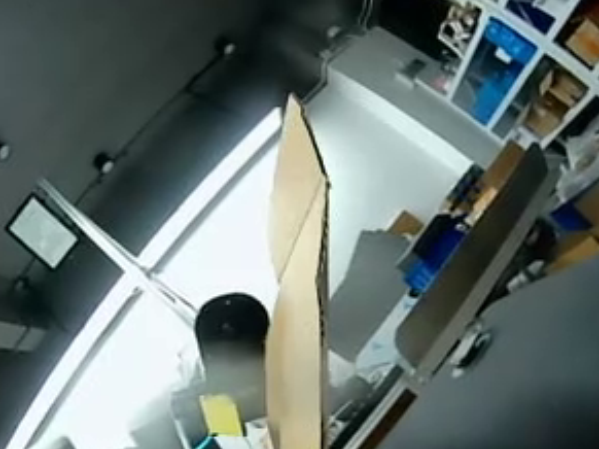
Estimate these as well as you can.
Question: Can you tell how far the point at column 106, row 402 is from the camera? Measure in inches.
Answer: Approximately 125.5 in.

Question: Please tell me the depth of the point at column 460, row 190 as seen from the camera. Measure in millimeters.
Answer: Approximately 3321 mm.

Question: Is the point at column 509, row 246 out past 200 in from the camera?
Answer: No.

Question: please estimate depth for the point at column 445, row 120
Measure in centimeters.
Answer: Approximately 353.6 cm.

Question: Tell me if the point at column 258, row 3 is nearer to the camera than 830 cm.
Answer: Yes.

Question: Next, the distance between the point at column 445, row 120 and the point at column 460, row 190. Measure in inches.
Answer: Approximately 26.2 in.

